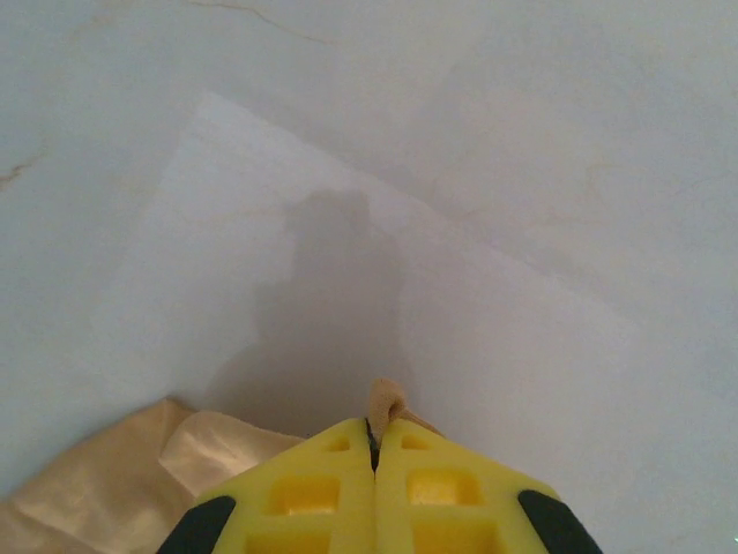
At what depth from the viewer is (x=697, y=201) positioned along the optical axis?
17.2 centimetres

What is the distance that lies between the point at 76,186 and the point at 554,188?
168 mm

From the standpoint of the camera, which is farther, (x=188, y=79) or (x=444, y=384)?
(x=444, y=384)

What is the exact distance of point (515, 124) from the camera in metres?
0.163

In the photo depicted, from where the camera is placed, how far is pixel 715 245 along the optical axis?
0.175 meters

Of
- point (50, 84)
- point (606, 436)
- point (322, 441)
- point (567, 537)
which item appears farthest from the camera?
point (606, 436)

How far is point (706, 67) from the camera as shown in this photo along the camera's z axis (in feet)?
0.546

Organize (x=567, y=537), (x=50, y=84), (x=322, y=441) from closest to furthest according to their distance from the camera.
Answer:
(x=567, y=537), (x=322, y=441), (x=50, y=84)

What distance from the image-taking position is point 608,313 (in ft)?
0.573

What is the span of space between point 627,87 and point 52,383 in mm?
233

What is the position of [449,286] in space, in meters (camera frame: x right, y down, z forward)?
(0.030, 0.004, 0.168)

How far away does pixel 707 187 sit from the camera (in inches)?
6.77

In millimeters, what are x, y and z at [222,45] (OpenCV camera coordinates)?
(-49, -78, 151)

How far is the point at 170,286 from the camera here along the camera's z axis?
6.25 inches

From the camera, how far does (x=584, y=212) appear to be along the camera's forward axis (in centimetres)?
16.9

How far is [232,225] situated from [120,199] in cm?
3.8

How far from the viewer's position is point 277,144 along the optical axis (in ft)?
0.513

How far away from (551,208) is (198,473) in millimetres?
157

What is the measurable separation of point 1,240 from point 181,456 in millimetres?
95

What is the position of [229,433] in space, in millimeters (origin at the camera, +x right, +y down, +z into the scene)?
(-47, 53, 154)

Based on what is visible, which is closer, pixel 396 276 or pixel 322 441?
pixel 322 441

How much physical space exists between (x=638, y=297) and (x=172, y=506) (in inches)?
7.42

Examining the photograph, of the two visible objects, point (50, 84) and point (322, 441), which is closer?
point (322, 441)
